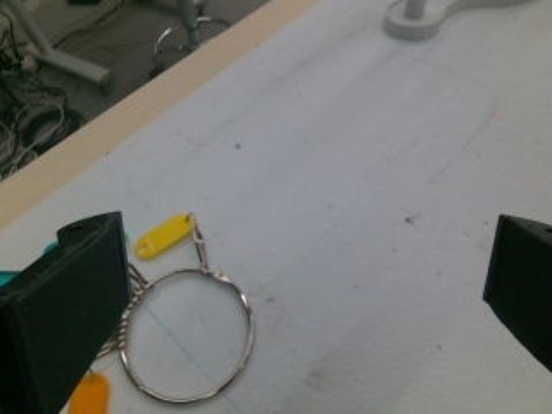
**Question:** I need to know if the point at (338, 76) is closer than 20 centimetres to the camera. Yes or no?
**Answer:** no

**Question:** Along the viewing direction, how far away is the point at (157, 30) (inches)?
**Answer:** 65.0 inches

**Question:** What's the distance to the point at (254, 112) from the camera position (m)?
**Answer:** 0.356 metres

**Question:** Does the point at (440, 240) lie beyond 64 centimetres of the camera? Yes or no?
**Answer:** no

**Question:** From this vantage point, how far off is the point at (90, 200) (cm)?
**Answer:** 31.5 centimetres

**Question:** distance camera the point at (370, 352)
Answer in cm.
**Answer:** 22.7 centimetres

